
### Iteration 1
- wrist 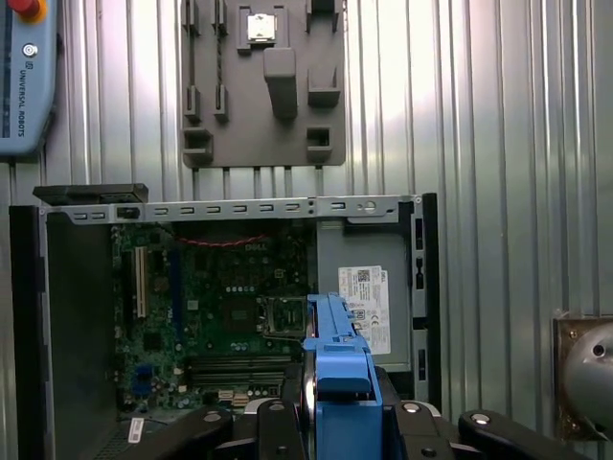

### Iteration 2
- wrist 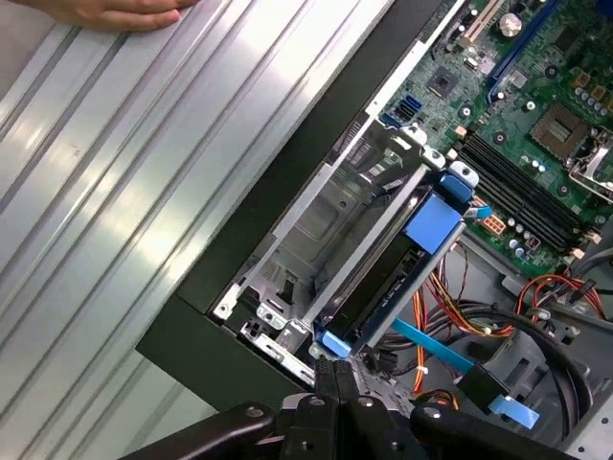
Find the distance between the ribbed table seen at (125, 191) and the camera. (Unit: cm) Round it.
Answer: 36
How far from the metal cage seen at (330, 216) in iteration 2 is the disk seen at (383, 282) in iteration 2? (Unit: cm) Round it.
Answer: 16
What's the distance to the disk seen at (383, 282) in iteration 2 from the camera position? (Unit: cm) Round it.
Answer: 21
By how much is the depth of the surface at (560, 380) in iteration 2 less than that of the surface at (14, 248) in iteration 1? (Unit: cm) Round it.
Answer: 6
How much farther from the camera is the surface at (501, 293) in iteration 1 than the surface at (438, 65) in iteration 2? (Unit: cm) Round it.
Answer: 15
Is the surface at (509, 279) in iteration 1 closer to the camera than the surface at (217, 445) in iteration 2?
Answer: nope
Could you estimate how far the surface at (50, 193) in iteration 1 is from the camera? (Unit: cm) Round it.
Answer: 33
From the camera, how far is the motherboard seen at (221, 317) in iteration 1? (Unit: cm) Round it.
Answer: 47
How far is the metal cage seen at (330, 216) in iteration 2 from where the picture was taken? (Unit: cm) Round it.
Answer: 35
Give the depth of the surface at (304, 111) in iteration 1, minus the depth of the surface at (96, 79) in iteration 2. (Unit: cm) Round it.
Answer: 13
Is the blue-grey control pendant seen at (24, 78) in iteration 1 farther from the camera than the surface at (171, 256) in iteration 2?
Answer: yep
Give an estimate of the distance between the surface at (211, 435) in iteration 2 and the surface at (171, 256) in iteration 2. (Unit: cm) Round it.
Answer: 29
